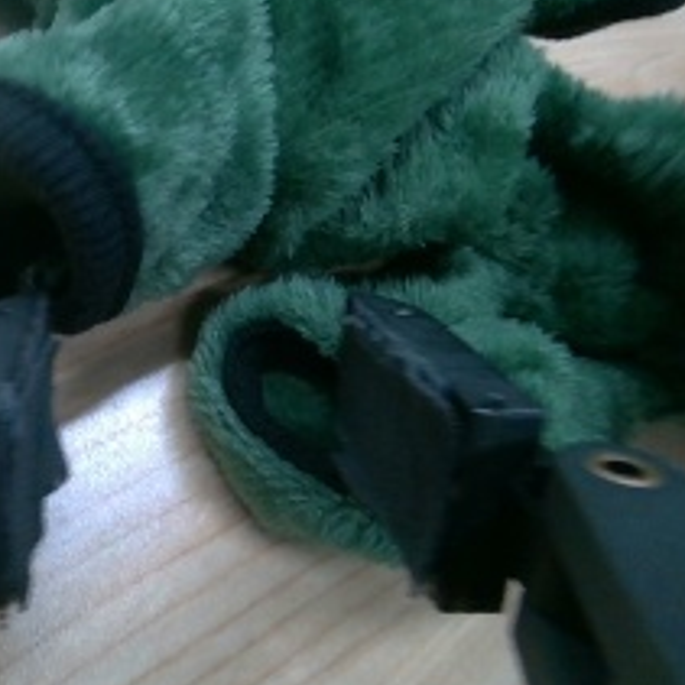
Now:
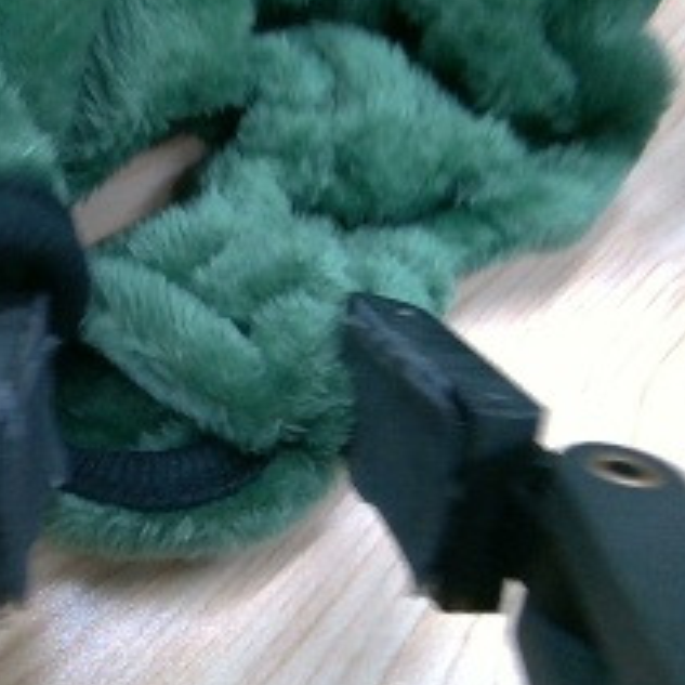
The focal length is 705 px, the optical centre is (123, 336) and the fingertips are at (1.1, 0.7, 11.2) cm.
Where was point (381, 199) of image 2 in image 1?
[589, 331]
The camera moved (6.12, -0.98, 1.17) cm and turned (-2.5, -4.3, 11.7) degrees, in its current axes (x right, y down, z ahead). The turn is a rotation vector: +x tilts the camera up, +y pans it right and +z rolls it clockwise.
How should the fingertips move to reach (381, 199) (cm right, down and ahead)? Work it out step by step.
Match in image 1: (589, 331)
Lens distortion: small
Without the rotation = (589, 331) rotated by (2.5, 4.3, -11.7) degrees = (656, 194)
Parallax in x = 656 - 381 = 275 px
Pixels from centre = 656 - 123 = 533 px
Depth = (focal length * move right - pixels from centre * move ahead) / parallax = (705 * 6.12 - 533 * 1.17) / 275 = (4314.6 - 623.61) / 275 = 3690.99 / 275 = 13.4 cm
Right of the camera = (x - centre x) * depth / focal length = (381 - 123) * 13.4 / 705 = 4.9 cm
Down from the camera = (y - centre y) * depth / focal length = (199 - 336) * 13.4 / 705 = -2.6 cm
From the fingertips = (right, down, depth) - fingertips = (4.9, -2.6, 13.4) - (1.1, 0.7, 11.2) = (3.8, -3.3, 2.2) cm
Between the fingers? no
